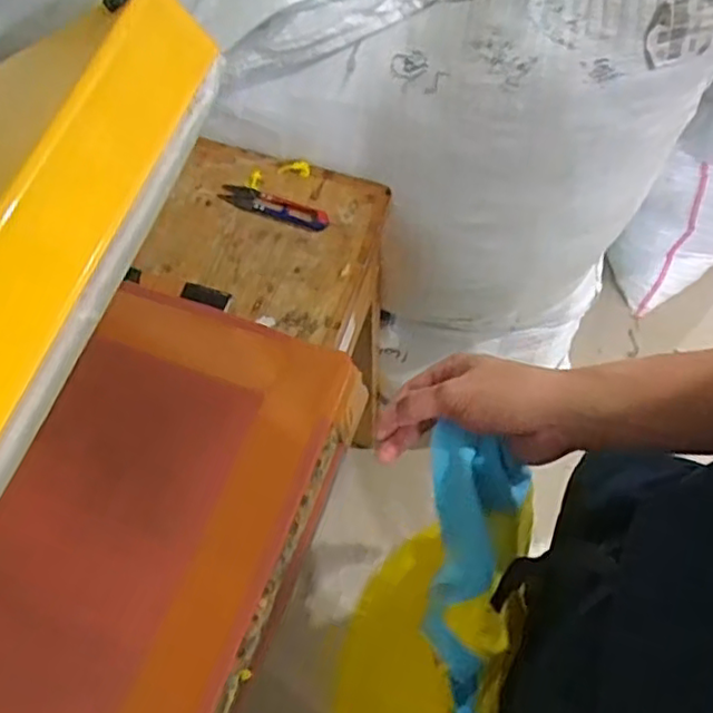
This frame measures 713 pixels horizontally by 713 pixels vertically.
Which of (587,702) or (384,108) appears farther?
(384,108)

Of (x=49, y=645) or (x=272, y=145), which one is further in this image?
(x=272, y=145)

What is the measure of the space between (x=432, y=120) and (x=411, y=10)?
0.104 meters

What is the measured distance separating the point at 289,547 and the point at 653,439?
22.8cm

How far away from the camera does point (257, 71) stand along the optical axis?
2.206 feet

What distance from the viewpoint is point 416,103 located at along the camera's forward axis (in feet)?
2.204

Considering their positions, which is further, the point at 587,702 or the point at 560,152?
the point at 560,152

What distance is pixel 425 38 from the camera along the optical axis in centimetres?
65.2

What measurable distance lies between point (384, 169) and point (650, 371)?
39.2 centimetres

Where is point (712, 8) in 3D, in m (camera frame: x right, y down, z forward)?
(0.308, -0.301, 0.608)

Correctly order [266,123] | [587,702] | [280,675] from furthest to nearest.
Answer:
[280,675] → [266,123] → [587,702]

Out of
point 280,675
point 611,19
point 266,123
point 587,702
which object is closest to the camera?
point 587,702

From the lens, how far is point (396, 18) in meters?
0.670

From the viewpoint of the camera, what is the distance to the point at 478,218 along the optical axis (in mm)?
734

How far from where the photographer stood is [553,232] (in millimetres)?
768

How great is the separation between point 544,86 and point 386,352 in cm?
53.2

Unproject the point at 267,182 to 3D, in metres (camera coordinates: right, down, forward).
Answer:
(-0.090, -0.177, 0.715)

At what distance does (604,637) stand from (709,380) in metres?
0.155

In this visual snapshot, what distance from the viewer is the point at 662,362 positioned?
16.02 inches

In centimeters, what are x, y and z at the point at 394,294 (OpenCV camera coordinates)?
(4.8, -7.7, 87.9)

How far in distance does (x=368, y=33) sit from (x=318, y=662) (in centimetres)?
102.4

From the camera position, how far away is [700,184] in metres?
1.293

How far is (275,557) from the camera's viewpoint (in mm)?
437
